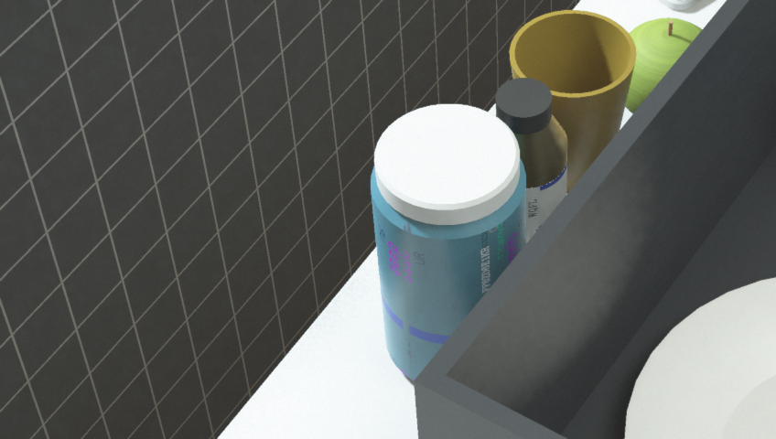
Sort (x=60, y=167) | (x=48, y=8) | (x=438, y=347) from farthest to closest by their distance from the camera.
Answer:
(x=60, y=167) → (x=48, y=8) → (x=438, y=347)

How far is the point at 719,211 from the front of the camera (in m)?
1.034

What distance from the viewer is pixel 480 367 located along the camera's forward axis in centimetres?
80.7

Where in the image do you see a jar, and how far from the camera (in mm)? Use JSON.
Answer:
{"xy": [443, 222], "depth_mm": 871}

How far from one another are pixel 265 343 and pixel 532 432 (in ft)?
3.209

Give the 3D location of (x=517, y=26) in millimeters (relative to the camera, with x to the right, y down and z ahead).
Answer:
(139, -208, 1944)

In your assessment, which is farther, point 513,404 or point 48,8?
point 48,8

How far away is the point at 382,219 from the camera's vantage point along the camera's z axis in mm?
893

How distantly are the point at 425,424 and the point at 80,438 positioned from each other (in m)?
0.747

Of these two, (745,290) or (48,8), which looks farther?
(48,8)

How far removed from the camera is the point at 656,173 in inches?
35.67

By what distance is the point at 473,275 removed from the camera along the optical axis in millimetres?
898

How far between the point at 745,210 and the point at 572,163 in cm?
10.4

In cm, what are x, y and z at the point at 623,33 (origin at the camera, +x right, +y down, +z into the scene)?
(13.3, -10.5, 102.2)

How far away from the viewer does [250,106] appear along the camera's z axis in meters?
1.513

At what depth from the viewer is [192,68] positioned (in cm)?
141.1

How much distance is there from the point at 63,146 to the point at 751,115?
0.526 meters

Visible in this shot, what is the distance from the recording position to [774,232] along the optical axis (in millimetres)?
1033
